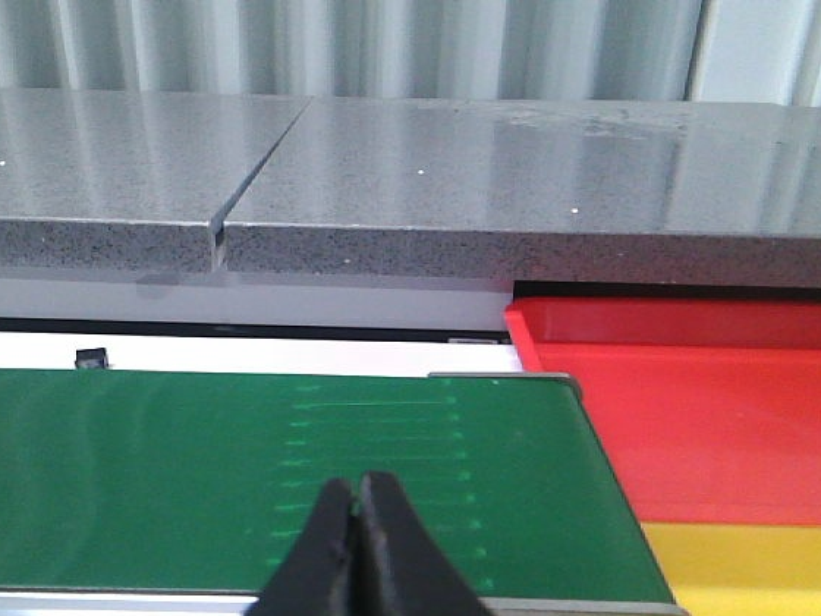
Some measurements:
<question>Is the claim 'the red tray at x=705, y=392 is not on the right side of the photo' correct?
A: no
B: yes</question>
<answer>A: no</answer>
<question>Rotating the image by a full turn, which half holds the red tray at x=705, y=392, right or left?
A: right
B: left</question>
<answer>A: right</answer>
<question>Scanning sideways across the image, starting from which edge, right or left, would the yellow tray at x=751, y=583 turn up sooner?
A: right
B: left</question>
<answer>A: right</answer>
